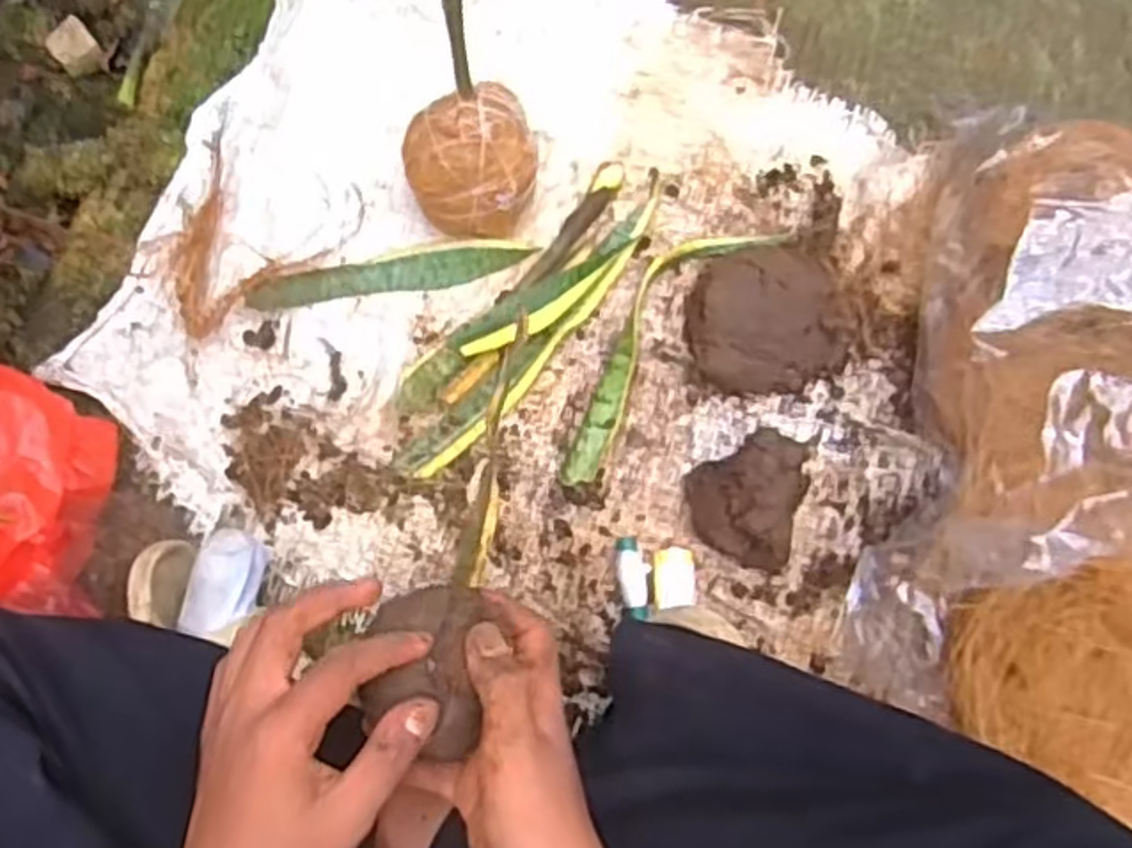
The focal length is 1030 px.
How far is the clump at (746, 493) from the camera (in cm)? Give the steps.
Edge pixels: (764, 428), (764, 574)
Real size ~ 9.8 cm
Size in the image = 574 - 428 = 146 px
Depth = focal length * real size / size in the image = 1030 * 9.8 / 146 = 69.1 cm
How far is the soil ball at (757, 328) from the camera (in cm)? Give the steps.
Edge pixels: (683, 319), (849, 319)
Real size ~ 11.6 cm
Size in the image = 849 - 683 = 166 px
Depth = focal length * real size / size in the image = 1030 * 11.6 / 166 = 72.0 cm
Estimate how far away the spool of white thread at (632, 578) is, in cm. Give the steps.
Edge pixels: (630, 538), (635, 618)
Real size ~ 5.3 cm
Size in the image = sqrt((635 - 630)**2 + (618 - 538)**2) = 80 px
Depth = focal length * real size / size in the image = 1030 * 5.3 / 80 = 68.2 cm
